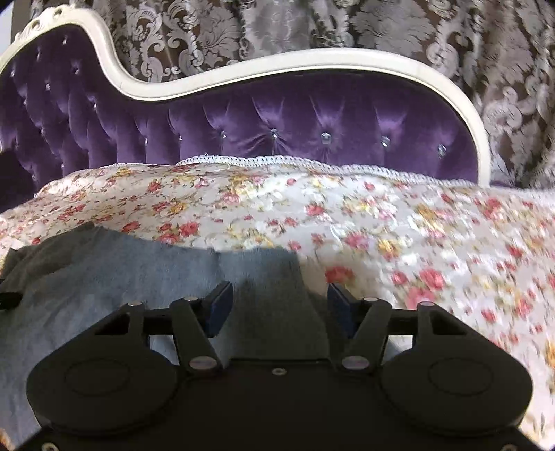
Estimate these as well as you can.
What's the range from the camera to point (x=405, y=52)?
A) 146.0 cm
B) 31.8 cm
C) 68.1 cm
D) 313.1 cm
B
I need the actual distance from point (x=84, y=107) to point (x=405, y=52), not the on-screen one.
A) 68.2 cm
B) 121.9 cm
A
Say the depth of point (x=182, y=159).
A) 46.3 cm
B) 29.4 cm
A
does point (x=495, y=189) exceed 10 cm in distance from the camera
A) Yes
B) No
A
Find which of point (x=84, y=107) and point (x=184, y=313) lies farther from the camera.
A) point (x=84, y=107)
B) point (x=184, y=313)
A
Could you check if point (x=307, y=74) is closer to the camera than 80 cm?
A) No
B) Yes
B
Taking 67 cm as the threshold, is point (x=353, y=30) beyond it from the camera?
A) No
B) Yes
A
